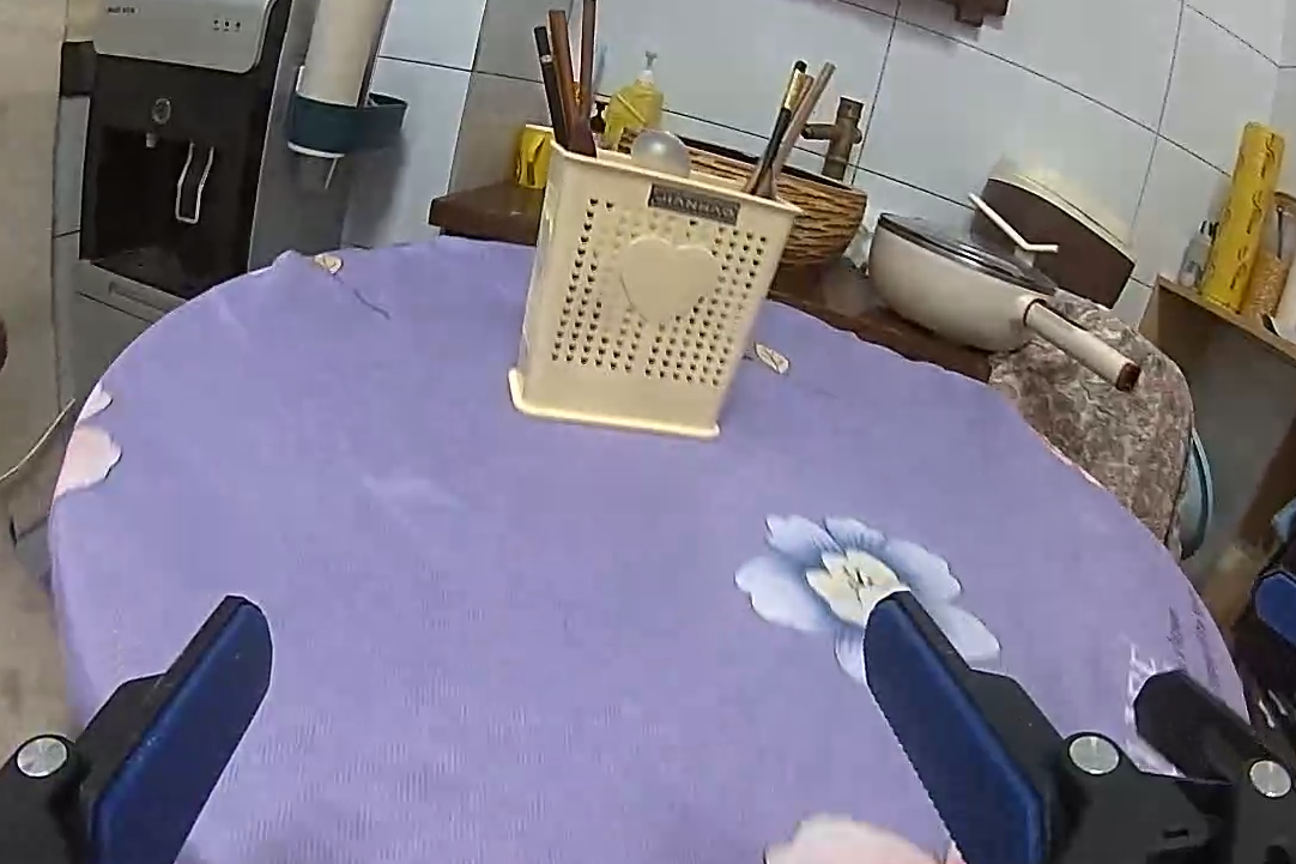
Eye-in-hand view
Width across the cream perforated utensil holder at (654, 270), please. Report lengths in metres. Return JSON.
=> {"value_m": 0.134}
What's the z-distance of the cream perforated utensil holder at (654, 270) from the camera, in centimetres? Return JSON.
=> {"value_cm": 40.6}
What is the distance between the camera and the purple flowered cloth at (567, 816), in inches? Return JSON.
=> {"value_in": 7.6}
